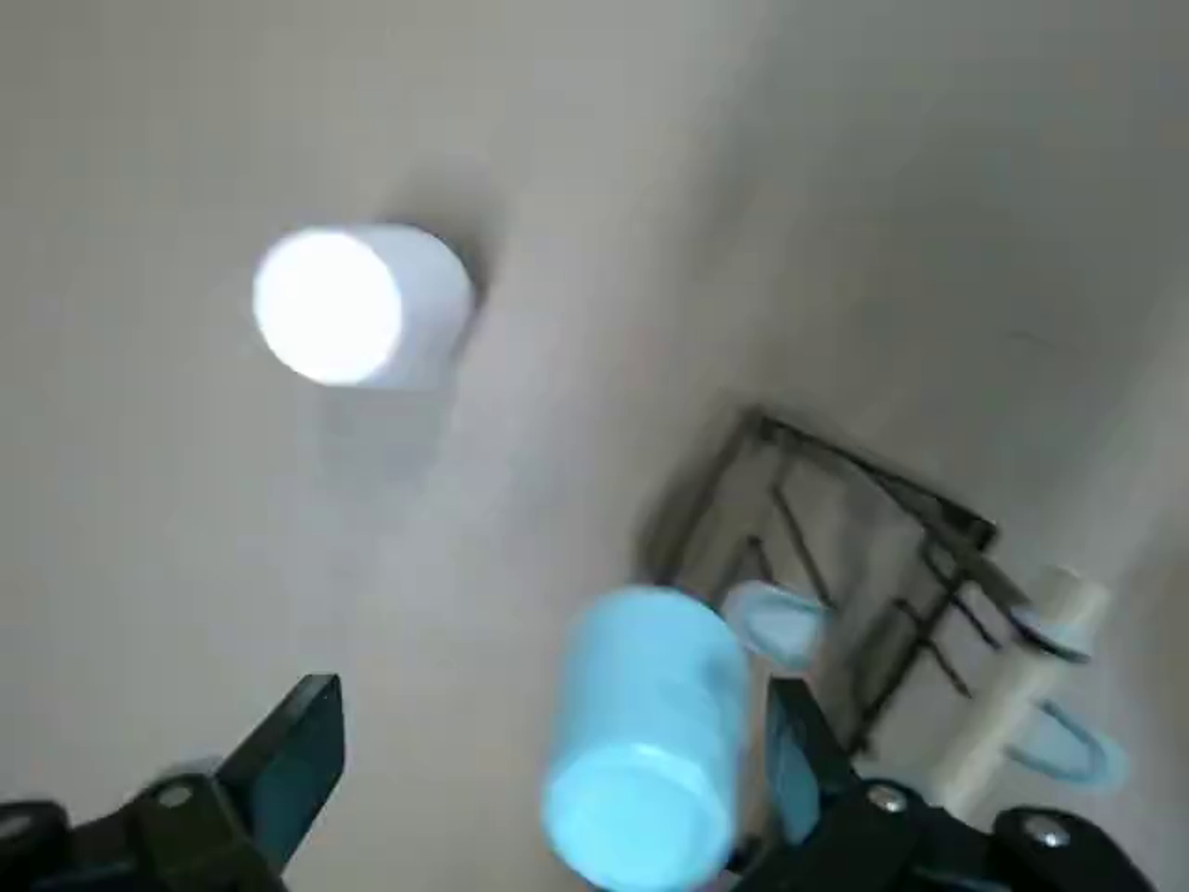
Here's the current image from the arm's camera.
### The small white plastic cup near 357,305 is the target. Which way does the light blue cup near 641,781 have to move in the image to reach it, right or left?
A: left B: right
A: left

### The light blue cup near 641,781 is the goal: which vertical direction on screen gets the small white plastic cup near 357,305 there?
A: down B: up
A: down

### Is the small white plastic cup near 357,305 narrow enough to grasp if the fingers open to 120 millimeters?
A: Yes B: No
A: Yes

